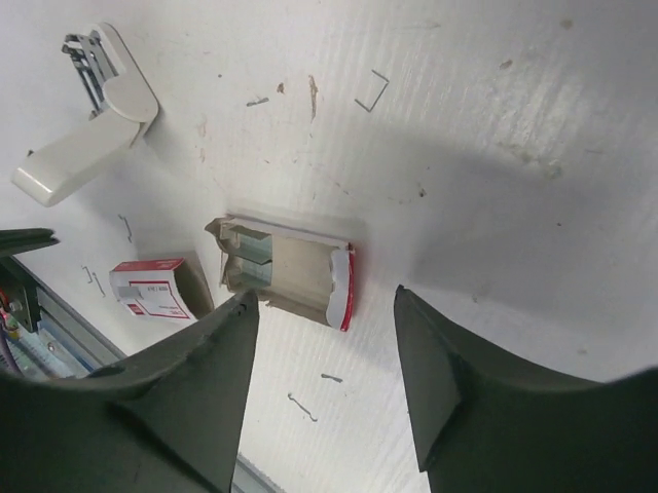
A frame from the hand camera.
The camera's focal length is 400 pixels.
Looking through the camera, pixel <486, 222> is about five inches away.
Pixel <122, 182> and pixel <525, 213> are nine inches apart.
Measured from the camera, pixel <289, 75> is six inches away.
